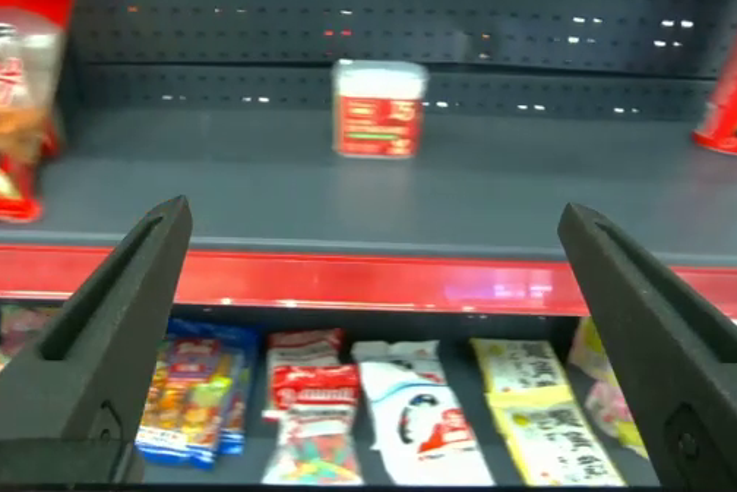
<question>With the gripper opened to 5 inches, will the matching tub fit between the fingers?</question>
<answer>yes</answer>
